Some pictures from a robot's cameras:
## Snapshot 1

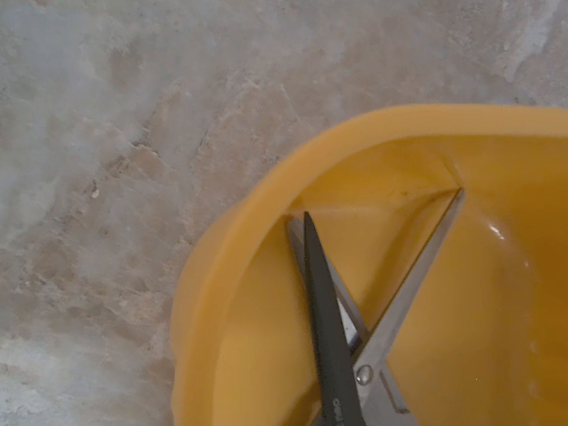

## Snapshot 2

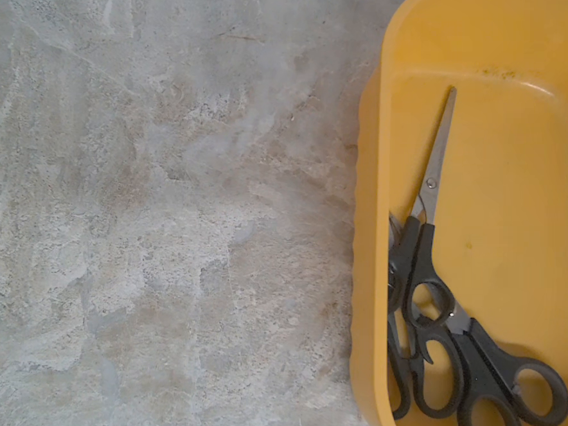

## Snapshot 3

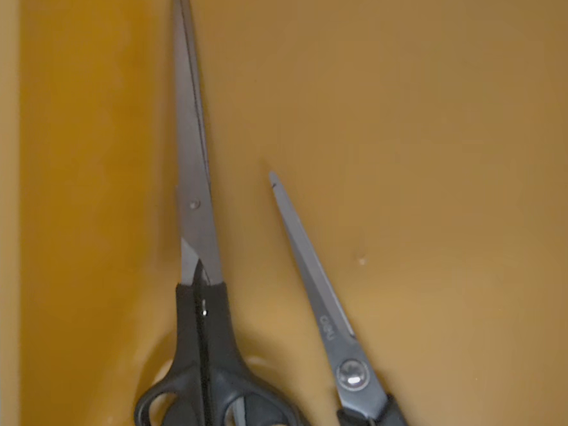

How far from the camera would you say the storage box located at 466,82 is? The storage box located at 466,82 has a depth from the camera of 13.4 centimeters.
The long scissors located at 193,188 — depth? The long scissors located at 193,188 sit 13.8 centimeters from the camera.
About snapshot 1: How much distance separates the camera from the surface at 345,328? The camera sees the surface at 345,328 at a depth of 15.2 centimeters.
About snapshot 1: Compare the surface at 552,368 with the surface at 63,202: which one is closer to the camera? For the surface at 552,368 versus the surface at 63,202, closer to the camera is the surface at 63,202.
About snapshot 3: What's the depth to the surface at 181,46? The surface at 181,46 sits 13.5 centimeters from the camera.
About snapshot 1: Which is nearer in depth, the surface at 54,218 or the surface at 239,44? Of the surface at 54,218 and the surface at 239,44, the shallower in depth is the surface at 54,218.
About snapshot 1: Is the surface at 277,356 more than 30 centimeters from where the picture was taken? no
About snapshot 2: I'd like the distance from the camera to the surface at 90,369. Seen from the camera, the surface at 90,369 lies at a depth of 23.1 centimeters.
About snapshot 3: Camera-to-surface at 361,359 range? The distance between the camera and the surface at 361,359 comes out to 13.6 centimeters.
